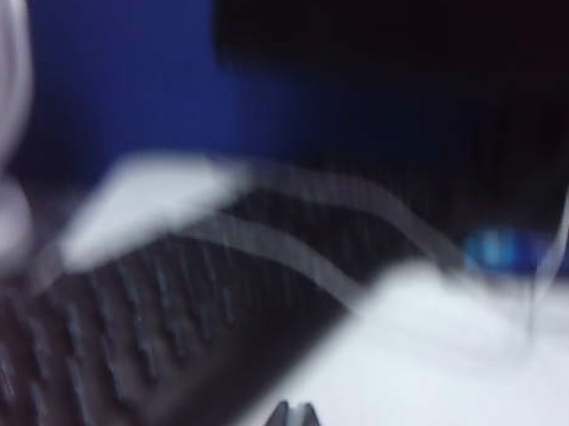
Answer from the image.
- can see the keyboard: Yes
